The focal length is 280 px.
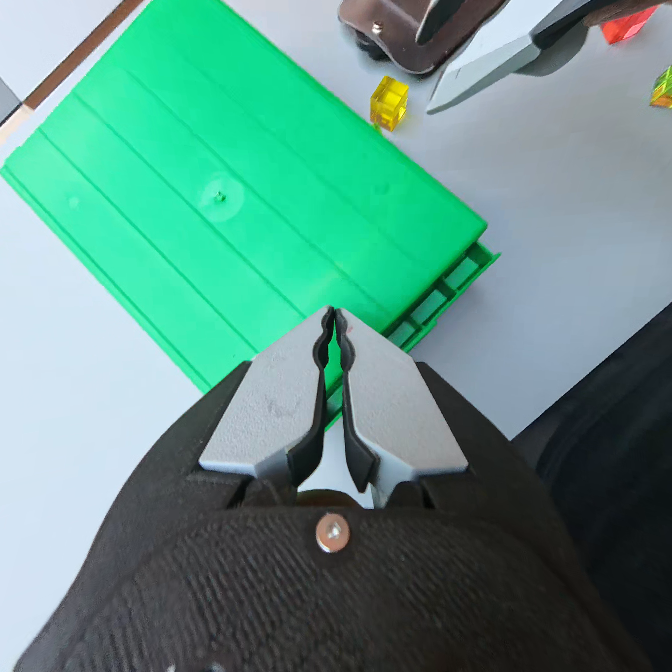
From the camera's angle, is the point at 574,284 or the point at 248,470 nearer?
the point at 248,470

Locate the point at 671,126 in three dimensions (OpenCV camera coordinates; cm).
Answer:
(28.9, -18.1, 24.3)

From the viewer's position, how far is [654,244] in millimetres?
239

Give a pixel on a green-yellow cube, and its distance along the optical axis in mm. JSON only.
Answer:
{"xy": [663, 91], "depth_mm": 235}

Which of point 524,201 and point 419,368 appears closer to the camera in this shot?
point 419,368

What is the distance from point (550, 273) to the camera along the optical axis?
0.811 feet

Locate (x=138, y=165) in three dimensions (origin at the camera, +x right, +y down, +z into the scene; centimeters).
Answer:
(-12.7, -11.0, 18.1)

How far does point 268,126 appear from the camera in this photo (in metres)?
0.174

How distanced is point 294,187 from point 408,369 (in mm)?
136

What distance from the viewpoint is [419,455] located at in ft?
0.219

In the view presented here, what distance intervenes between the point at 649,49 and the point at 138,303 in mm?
467

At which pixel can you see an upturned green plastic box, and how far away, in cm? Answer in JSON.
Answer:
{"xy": [225, 203], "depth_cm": 17.4}

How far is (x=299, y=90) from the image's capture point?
0.567 ft

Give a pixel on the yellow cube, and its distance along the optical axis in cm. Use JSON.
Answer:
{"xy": [388, 100], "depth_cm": 25.6}

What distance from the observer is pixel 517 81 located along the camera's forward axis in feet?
0.851

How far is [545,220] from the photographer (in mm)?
250

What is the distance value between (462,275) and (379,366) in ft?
0.450

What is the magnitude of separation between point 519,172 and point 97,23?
0.474 metres

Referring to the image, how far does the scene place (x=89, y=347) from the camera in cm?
28.9

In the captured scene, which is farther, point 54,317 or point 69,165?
point 54,317

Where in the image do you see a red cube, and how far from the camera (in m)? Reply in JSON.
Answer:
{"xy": [625, 27], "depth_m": 0.240}
